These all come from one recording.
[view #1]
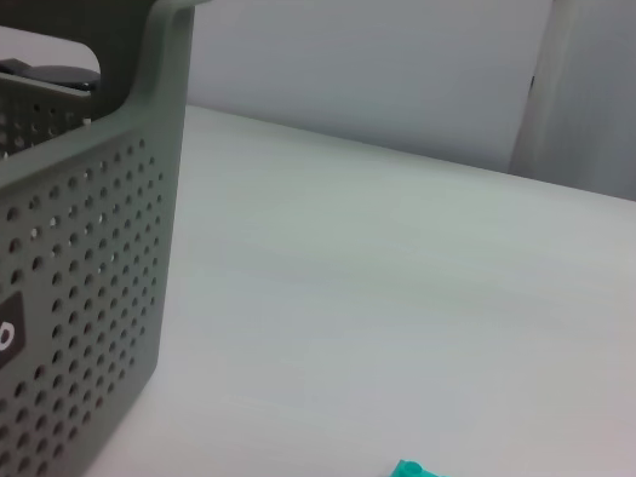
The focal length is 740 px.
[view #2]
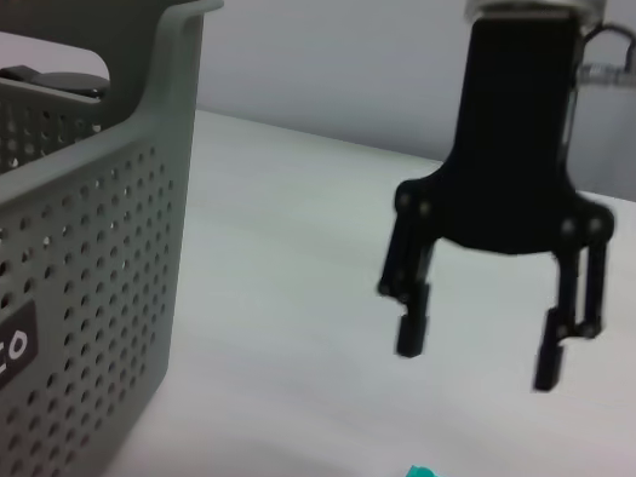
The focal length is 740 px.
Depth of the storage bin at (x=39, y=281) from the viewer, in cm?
22.3
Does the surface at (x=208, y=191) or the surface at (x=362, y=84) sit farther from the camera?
surface at (x=362, y=84)
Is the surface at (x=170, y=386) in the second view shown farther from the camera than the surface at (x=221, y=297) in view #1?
No
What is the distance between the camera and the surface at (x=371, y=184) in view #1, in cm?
69.8
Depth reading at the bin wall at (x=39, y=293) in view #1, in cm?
23.3
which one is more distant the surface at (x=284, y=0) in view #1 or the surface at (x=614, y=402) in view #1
surface at (x=284, y=0) in view #1
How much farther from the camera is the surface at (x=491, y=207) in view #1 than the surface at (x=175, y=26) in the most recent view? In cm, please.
41.8
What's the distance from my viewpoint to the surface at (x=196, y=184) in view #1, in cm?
63.5
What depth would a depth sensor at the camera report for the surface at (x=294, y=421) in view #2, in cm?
36.8
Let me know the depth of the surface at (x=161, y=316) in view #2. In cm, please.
34.2
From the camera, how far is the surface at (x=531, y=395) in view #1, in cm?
41.8
